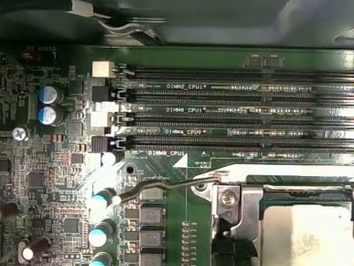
Guess how far the motherboard at (37, 167) is from the lens.
(A) 576 millimetres
(B) 317 millimetres
(C) 96 millimetres
(D) 174 millimetres
(D) 174 millimetres
Pixel (230, 21): less than 100 millimetres from camera?
(A) Yes
(B) No
(B) No
Say the depth of pixel (17, 2).
(A) 110 millimetres
(B) 456 millimetres
(C) 224 millimetres
(A) 110 millimetres
Could you estimate how far pixel (196, 105) is from the camera?
(A) 94 millimetres
(B) 165 millimetres
(B) 165 millimetres
